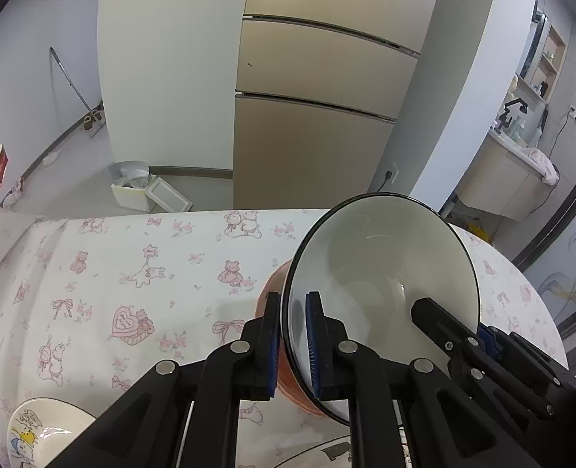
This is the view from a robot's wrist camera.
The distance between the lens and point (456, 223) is 1562 millimetres.
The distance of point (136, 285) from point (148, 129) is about 1346 millimetres.
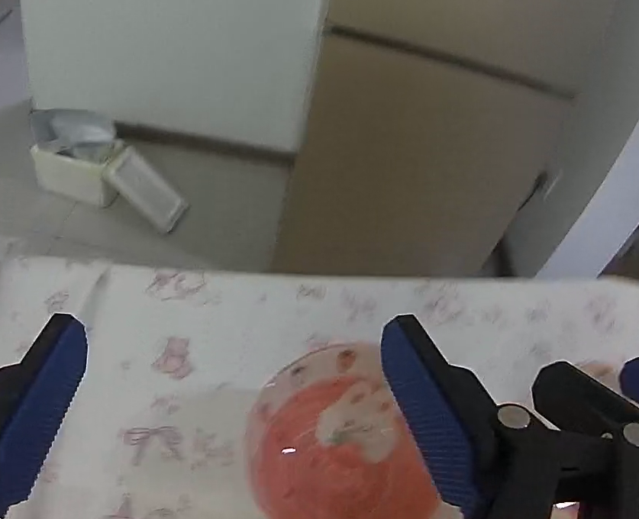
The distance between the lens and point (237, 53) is 1245 millimetres.
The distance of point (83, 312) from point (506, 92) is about 778 millimetres.
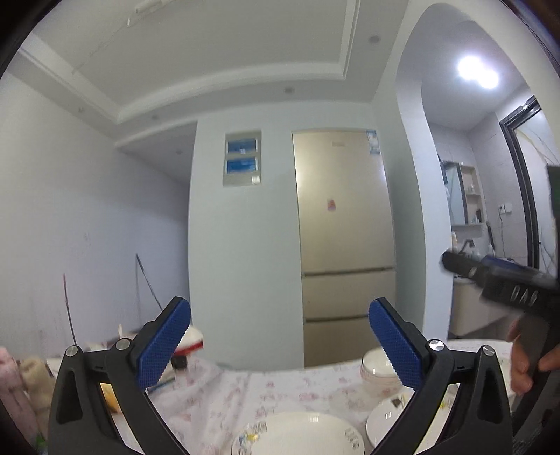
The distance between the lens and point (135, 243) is 2394 millimetres.
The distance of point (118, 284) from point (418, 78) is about 3580 millimetres.
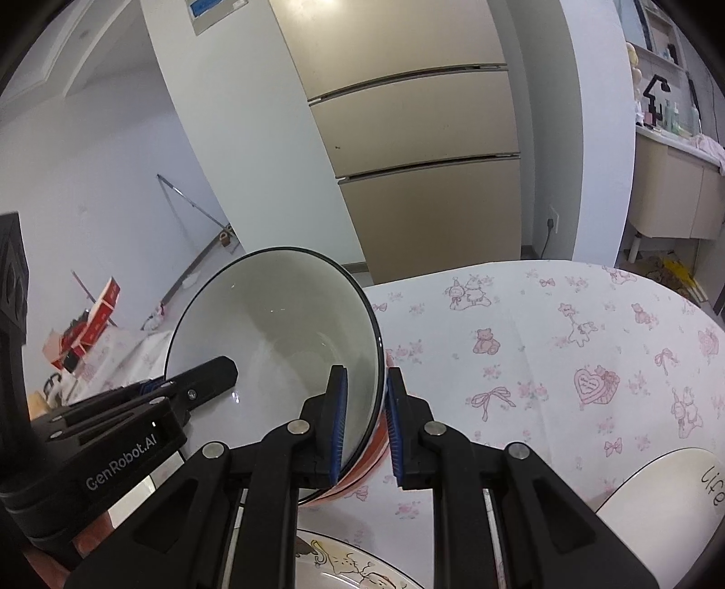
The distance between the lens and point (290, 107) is 998 millimetres.
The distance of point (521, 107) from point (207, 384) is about 1338 millimetres.
